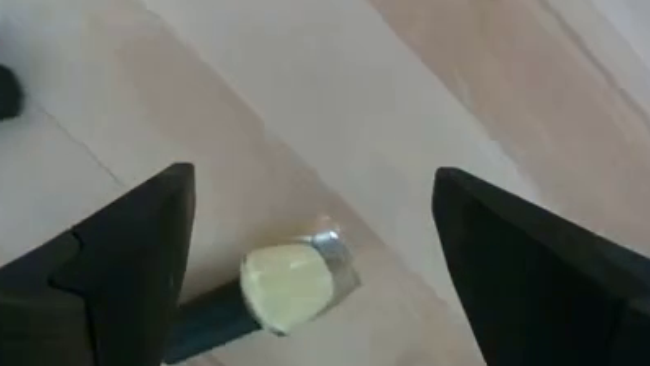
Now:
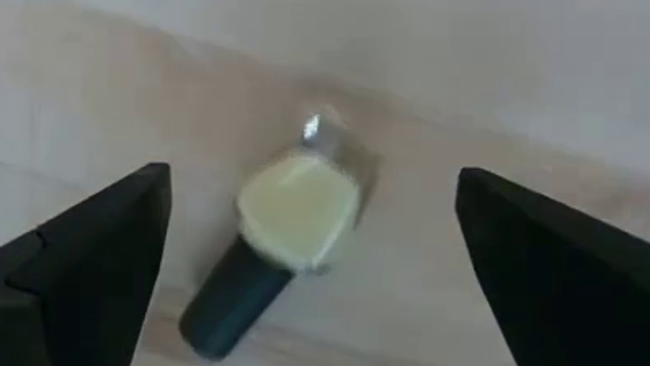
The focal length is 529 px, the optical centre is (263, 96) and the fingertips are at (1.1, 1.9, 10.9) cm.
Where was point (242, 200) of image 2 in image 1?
[253, 262]
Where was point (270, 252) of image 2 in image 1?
[254, 307]
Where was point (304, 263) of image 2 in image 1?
[271, 325]
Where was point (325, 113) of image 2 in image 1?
[331, 226]
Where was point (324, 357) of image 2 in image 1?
out of view
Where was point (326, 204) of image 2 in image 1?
[309, 293]
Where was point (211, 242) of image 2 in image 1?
[206, 275]
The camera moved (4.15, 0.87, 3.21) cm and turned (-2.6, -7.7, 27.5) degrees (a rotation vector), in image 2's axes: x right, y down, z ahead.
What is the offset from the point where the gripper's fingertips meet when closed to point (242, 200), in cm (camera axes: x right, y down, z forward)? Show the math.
Match in image 1: (253, 262)
Lens distortion: small
Corrected for the turn = (253, 262) rotated by (2.6, 7.7, -27.5) degrees = (394, 208)
Disparity in x = 394 - 242 = 152 px
Pixels from centre = 394 - 263 = 131 px
Depth = (focal length * move right - pixels from centre * move ahead) / disparity = (529 * 4.15 - 131 * 3.21) / 152 = (2195.35 - 420.51) / 152 = 1774.84 / 152 = 11.7 cm
Right of the camera = (x - centre x) * depth / focal length = (242 - 263) * 11.7 / 529 = -0.5 cm
Down from the camera = (y - centre y) * depth / focal length = (200 - 96) * 11.7 / 529 = 2.3 cm
From the fingertips = (right, down, depth) - fingertips = (-0.5, 2.3, 11.7) - (1.1, 1.9, 10.9) = (-1.6, 0.4, 0.8) cm
Would the fingertips close on that exact spot? maybe
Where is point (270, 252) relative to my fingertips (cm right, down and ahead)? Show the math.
Match in image 1: (254, 307)
Lens distortion: small
Corrected for the turn = (254, 307) rotated by (2.6, 7.7, -27.5) degrees = (416, 248)
Disparity in x = 416 - 270 = 146 px
Pixels from centre = 416 - 263 = 153 px
Depth = (focal length * move right - pixels from centre * move ahead) / disparity = (529 * 4.15 - 153 * 3.21) / 146 = (2195.35 - 491.13) / 146 = 1704.22 / 146 = 11.7 cm
Right of the camera = (x - centre x) * depth / focal length = (270 - 263) * 11.7 / 529 = 0.2 cm
Down from the camera = (y - centre y) * depth / focal length = (252 - 96) * 11.7 / 529 = 3.5 cm
From the fingertips = (right, down, depth) - fingertips = (0.2, 3.5, 11.7) - (1.1, 1.9, 10.9) = (-0.9, 1.6, 0.8) cm
Would the fingertips close on that exact spot? maybe
